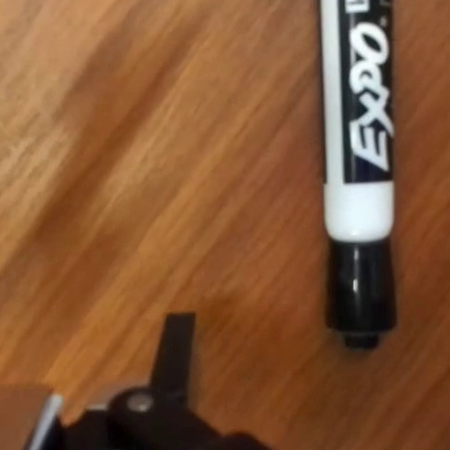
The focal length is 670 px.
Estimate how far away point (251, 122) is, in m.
0.171
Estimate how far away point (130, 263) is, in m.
0.178
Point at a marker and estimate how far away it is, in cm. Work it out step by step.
Position in the image: (359, 112)
Opposite edges: (324, 140), (393, 139)
Span in pixels = √((393 - 324)² + (140 - 139)²) = 69 px
Actual span ≈ 1.6 cm
Distance from the camera = focal length × actual span / span in pixels = 670 × 1.6 / 69 = 15.5 cm
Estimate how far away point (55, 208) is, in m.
0.176
